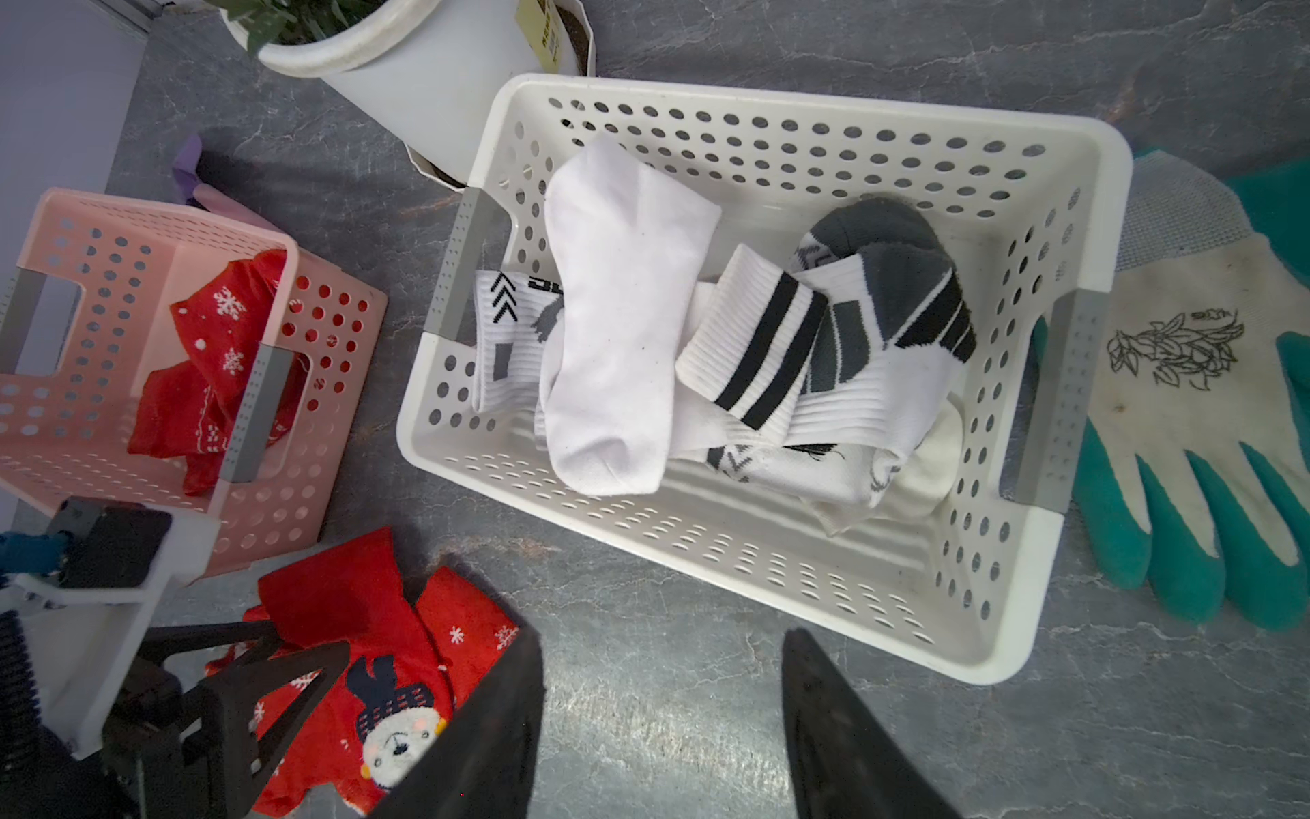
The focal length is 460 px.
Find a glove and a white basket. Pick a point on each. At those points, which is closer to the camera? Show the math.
Glove: at (1194, 482), depth ≈ 20.2 cm
White basket: at (935, 590), depth ≈ 22.2 cm
Depths: 20.2 < 22.2
Closer to the camera: glove
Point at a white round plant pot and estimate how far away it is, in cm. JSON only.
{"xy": [425, 61], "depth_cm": 22.9}
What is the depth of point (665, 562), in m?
0.203
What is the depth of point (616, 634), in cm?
28.4
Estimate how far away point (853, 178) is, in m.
0.243
